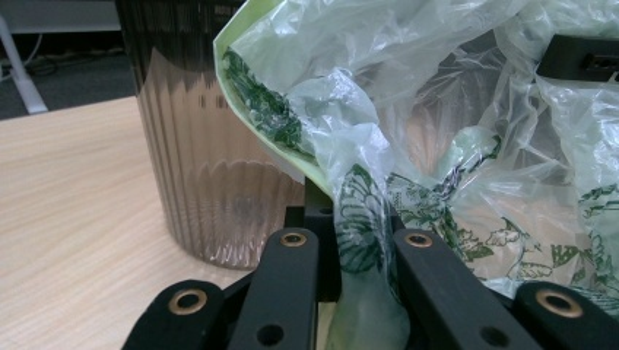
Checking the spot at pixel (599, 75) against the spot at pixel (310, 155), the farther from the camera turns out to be the spot at pixel (599, 75).
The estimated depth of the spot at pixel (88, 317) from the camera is 23.4 cm.
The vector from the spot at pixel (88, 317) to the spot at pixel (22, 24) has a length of 189.7 cm.
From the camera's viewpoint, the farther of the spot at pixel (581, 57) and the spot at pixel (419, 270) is the spot at pixel (581, 57).
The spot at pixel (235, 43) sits 12.0 cm from the camera.
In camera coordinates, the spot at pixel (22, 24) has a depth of 147.8 cm.
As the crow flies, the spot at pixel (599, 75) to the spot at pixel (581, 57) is 1.8 cm.
